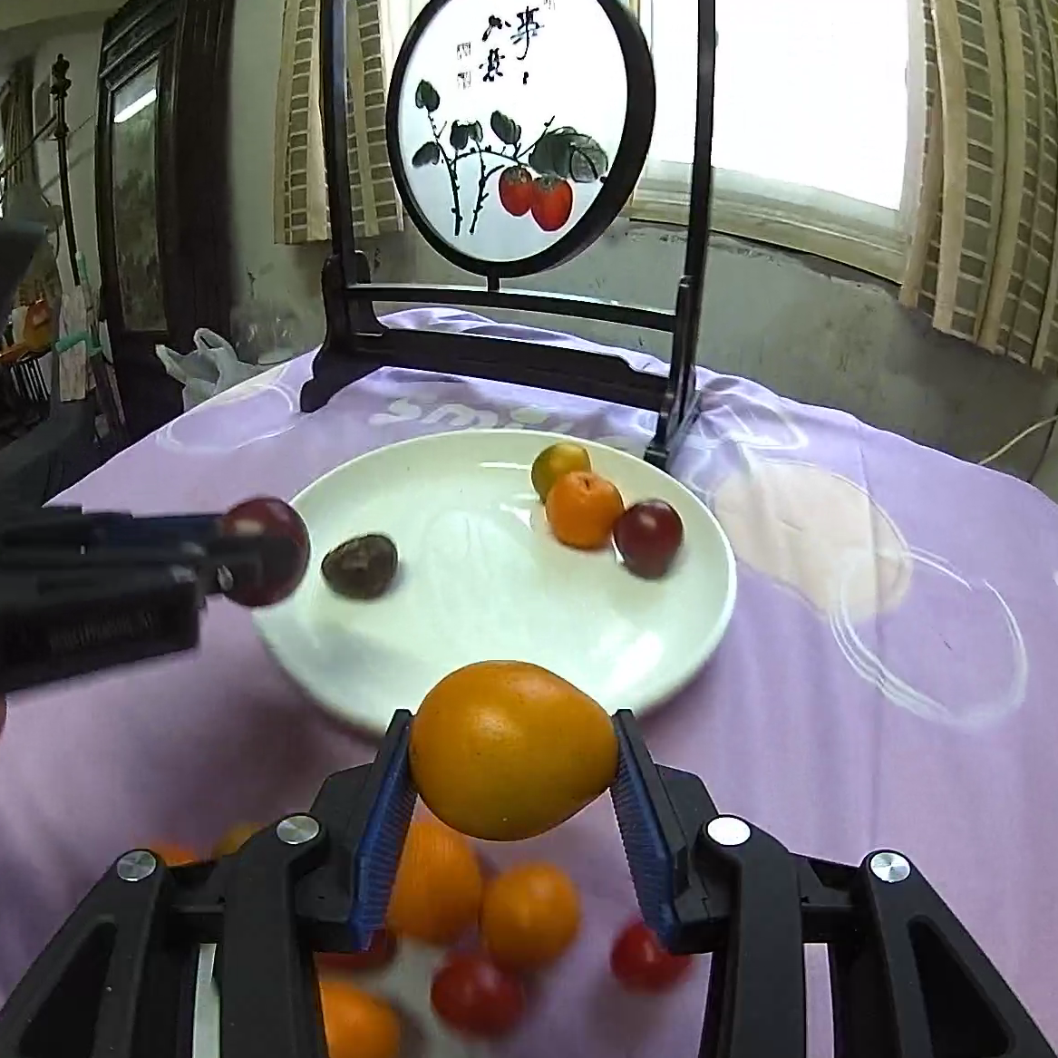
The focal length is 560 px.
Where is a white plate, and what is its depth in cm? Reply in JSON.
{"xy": [484, 577], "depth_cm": 30.9}
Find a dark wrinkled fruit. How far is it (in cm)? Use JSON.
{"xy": [358, 569], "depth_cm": 28.2}
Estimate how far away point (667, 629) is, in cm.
27.3
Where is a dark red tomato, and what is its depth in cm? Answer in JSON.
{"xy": [479, 999], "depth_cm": 13.5}
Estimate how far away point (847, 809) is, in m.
0.199
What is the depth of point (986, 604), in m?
0.273
